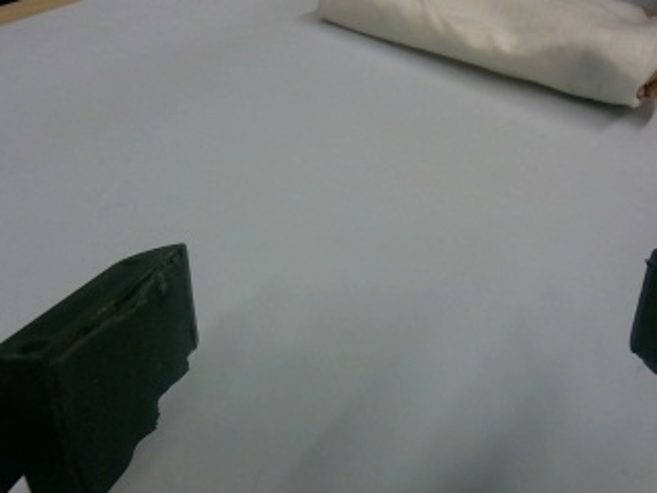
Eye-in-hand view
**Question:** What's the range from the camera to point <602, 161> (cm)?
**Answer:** 19.7 centimeters

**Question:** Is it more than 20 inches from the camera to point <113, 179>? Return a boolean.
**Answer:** false

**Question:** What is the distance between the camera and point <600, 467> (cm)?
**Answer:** 11.5 centimeters

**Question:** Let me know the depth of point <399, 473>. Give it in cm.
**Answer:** 11.9 centimeters

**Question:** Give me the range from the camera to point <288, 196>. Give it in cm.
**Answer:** 19.4 centimeters

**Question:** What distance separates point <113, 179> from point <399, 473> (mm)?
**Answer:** 171 millimeters

